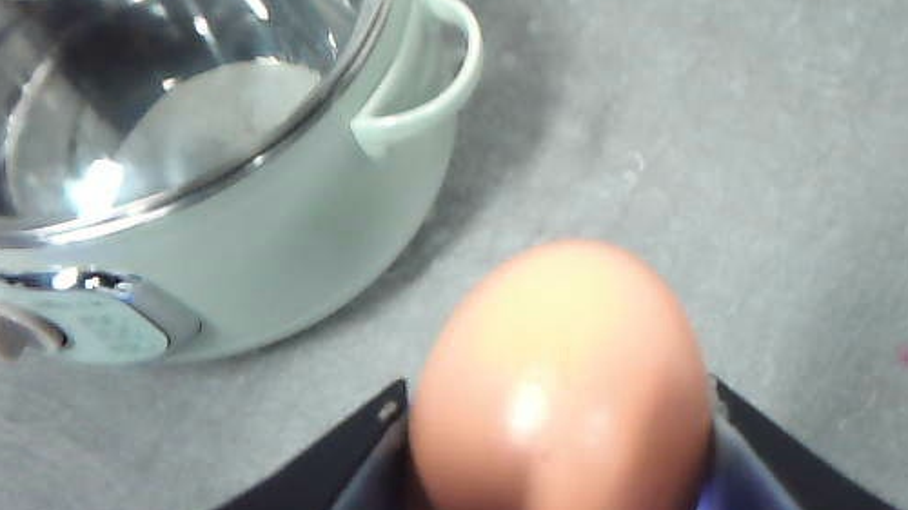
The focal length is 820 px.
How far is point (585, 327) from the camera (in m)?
0.102
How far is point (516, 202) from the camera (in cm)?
43.3
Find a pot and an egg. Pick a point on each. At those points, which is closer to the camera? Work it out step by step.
Pot: at (217, 82), depth ≈ 45.6 cm
Egg: at (560, 425), depth ≈ 9.4 cm
Comparison: 9.4 < 45.6
Closer: egg
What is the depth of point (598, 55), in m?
0.474
